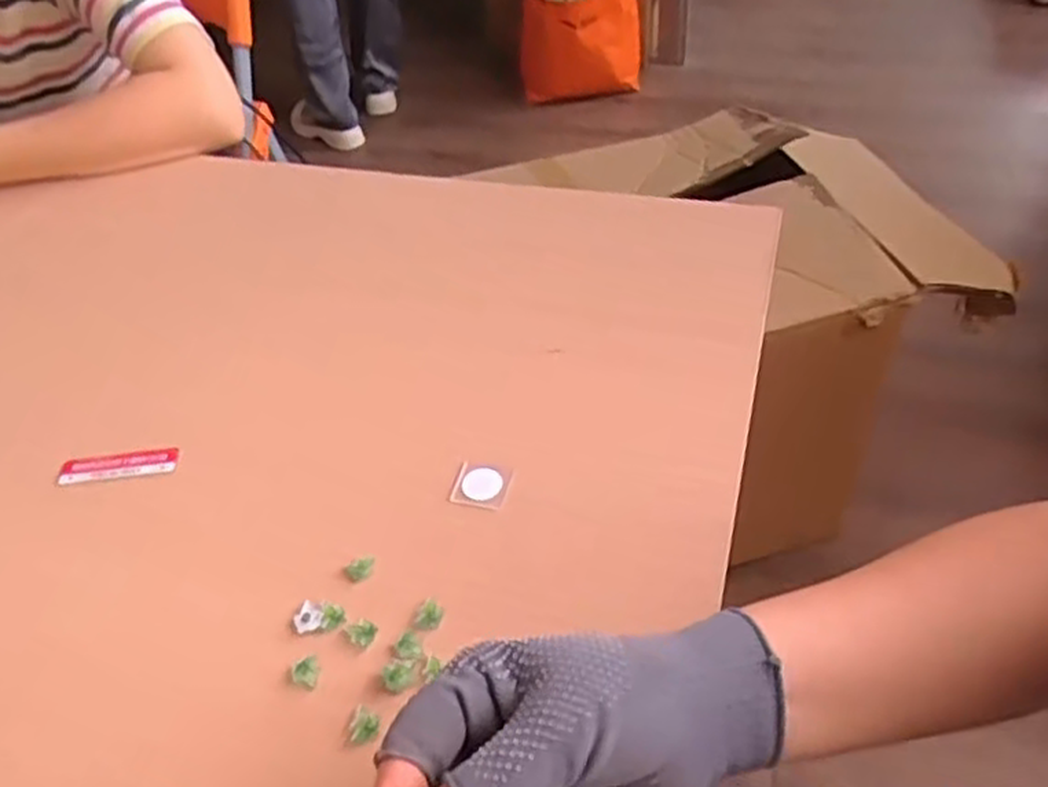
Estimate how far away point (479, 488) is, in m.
0.50
